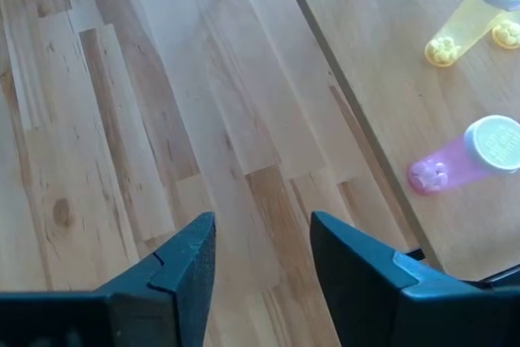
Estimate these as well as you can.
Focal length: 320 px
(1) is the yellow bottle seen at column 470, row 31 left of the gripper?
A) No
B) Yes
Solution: A)
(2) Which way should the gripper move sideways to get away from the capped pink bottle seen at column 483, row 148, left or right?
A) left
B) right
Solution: A)
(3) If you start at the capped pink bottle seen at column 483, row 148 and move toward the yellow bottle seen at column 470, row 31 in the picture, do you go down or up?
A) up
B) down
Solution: A)
